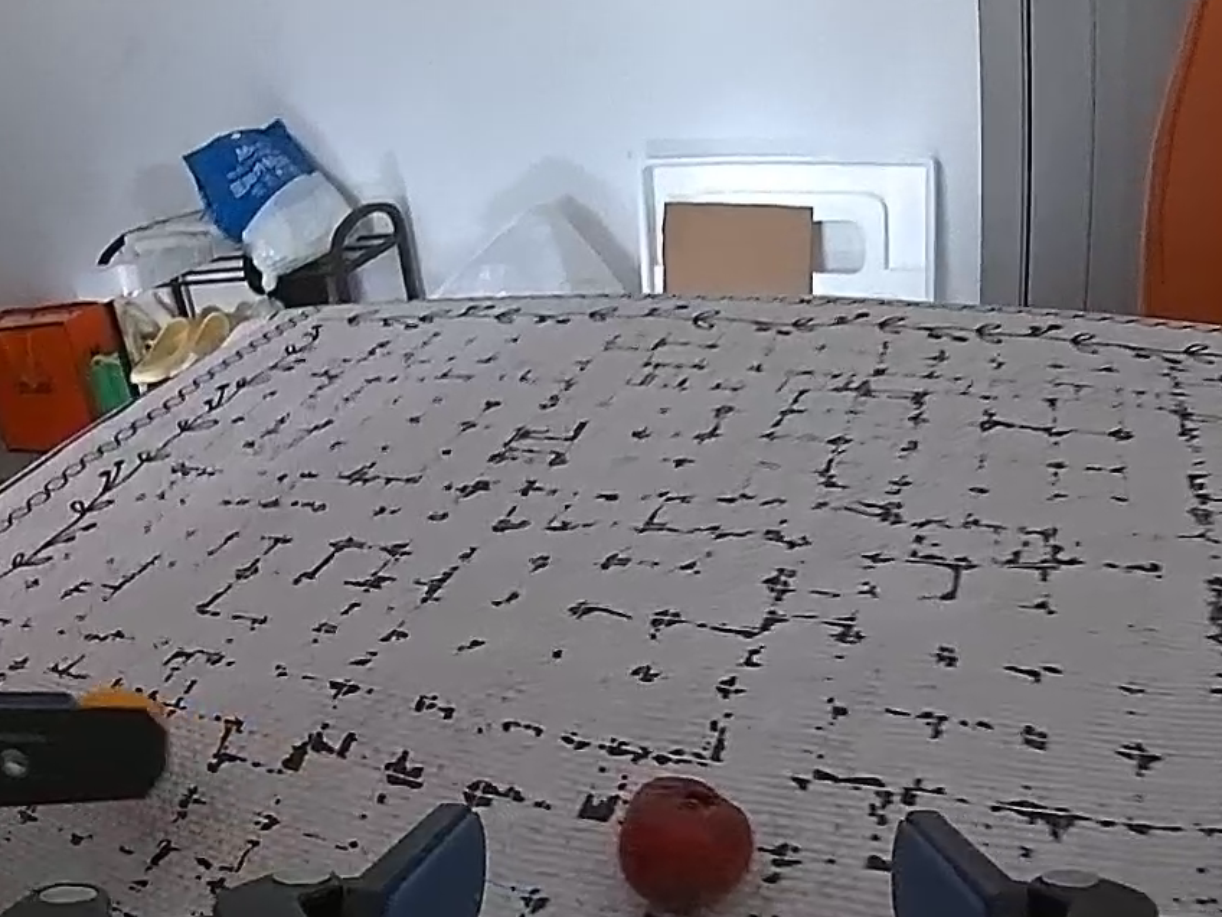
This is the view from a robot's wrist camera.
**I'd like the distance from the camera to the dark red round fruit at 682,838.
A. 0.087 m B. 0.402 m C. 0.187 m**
C

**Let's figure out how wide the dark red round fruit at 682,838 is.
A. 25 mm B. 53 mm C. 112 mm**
A

